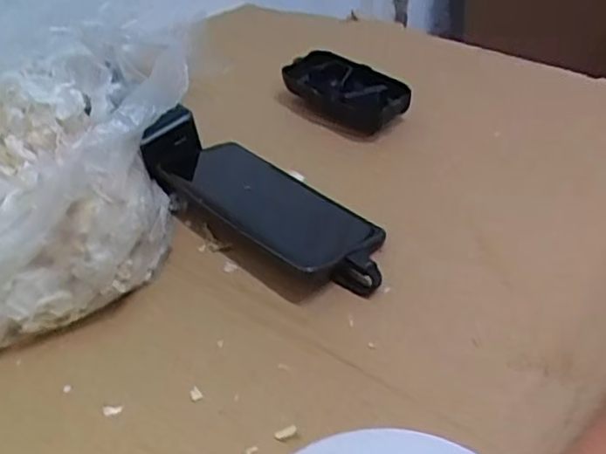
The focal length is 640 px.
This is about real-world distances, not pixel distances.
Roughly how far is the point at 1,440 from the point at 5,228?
0.118m

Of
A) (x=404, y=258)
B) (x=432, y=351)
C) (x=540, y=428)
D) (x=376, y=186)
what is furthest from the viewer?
(x=376, y=186)

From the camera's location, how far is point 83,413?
0.350 metres

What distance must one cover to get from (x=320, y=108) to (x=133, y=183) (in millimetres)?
182

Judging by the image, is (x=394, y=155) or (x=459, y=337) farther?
(x=394, y=155)

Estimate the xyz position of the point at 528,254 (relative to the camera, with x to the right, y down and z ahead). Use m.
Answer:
(0.139, 0.017, 0.393)

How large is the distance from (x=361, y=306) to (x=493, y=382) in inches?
3.46

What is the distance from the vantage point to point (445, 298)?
378mm

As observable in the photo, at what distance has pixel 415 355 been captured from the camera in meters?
0.355

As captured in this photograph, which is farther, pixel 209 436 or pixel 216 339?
pixel 216 339

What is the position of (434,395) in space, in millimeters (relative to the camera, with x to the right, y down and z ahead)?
(69, 89, 336)

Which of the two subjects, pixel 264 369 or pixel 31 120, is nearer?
pixel 264 369

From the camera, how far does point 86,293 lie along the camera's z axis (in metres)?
0.384

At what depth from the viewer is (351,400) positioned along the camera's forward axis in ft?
1.117

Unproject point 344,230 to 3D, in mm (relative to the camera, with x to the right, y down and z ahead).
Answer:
(28, 3, 428)

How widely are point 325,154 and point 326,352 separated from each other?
0.634 ft

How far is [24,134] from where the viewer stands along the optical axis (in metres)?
0.424

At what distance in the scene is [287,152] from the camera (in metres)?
0.533

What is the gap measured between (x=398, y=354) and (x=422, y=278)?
0.056 metres

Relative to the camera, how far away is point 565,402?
1.073ft

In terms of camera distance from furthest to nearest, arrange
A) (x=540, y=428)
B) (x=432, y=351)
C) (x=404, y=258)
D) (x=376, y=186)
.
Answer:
(x=376, y=186) > (x=404, y=258) > (x=432, y=351) > (x=540, y=428)

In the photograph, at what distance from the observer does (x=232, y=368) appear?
1.176ft

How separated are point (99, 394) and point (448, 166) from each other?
0.897 feet
